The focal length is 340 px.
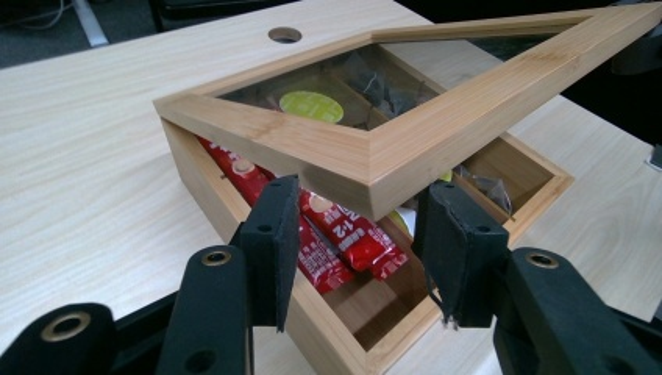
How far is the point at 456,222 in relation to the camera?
0.250ft

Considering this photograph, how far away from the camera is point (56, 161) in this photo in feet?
1.01

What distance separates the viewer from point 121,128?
1.123 ft

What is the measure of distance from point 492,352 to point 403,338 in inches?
4.57

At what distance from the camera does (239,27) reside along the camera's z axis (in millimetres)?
499

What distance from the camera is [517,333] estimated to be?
0.07 metres

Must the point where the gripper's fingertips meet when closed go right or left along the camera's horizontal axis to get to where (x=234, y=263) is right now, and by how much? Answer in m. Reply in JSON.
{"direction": "left", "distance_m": 0.029}

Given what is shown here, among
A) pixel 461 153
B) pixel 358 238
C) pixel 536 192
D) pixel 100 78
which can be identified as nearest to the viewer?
pixel 461 153

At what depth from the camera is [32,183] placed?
0.29 metres

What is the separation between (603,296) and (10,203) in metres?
0.50

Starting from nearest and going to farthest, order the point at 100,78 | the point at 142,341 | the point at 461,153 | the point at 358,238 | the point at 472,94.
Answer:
1. the point at 142,341
2. the point at 461,153
3. the point at 472,94
4. the point at 358,238
5. the point at 100,78

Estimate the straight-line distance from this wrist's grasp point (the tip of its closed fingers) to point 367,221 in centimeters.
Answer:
10.6

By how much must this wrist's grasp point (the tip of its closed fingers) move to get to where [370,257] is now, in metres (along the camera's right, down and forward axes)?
(0.014, 0.034, 0.091)

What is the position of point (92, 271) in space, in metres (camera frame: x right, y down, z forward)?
(-0.177, 0.062, 0.250)

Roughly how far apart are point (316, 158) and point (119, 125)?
1.083 ft

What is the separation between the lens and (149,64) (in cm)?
41.7

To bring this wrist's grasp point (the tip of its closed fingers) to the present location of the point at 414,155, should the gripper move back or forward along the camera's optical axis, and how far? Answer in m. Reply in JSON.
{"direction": "back", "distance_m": 0.025}

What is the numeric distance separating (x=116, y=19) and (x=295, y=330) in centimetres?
202.3

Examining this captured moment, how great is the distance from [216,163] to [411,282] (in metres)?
0.16

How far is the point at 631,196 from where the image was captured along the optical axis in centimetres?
36.3

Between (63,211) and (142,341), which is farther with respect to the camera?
(63,211)

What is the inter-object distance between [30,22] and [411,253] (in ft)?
6.99

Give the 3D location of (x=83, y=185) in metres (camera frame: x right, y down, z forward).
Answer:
(-0.218, -0.002, 0.296)

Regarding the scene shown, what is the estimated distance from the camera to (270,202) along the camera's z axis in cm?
8.7

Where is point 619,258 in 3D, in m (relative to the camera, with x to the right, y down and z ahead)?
(0.265, 0.065, 0.310)

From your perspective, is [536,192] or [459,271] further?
[536,192]

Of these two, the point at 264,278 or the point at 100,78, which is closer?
the point at 264,278
